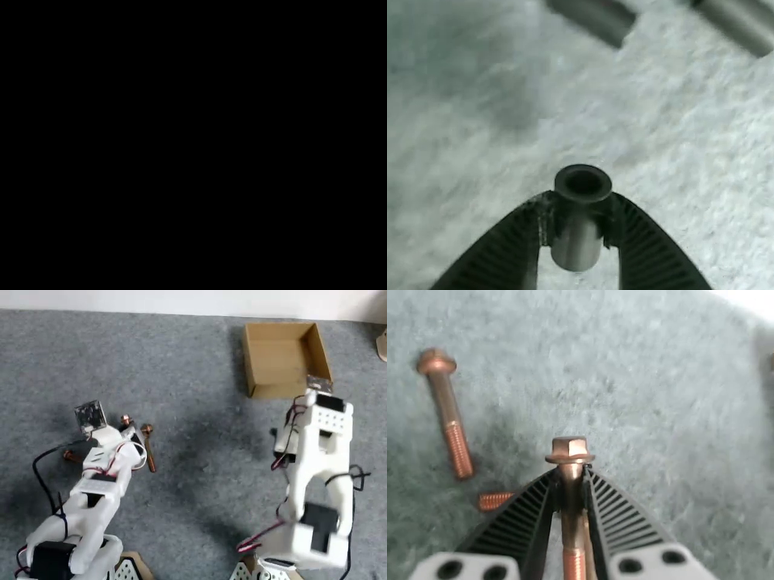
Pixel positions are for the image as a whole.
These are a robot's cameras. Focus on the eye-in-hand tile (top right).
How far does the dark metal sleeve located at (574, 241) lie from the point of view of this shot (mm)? 117
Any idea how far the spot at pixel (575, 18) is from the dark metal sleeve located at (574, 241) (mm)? 81
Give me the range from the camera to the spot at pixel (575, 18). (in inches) 5.1
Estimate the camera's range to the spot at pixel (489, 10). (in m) 0.144
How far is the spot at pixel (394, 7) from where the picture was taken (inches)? 5.7
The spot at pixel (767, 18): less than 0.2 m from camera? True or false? true
